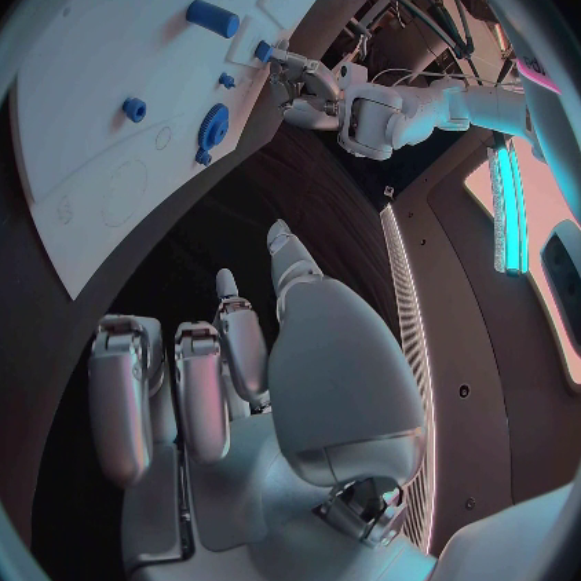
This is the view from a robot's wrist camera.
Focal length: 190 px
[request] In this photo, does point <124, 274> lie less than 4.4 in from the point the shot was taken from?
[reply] No.
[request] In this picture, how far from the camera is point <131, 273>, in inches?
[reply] 9.9 in.
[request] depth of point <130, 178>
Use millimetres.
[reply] 134 mm.
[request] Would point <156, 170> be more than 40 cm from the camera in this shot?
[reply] No.
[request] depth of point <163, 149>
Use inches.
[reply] 6.4 in.
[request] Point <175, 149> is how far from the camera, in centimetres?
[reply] 18.5 cm.
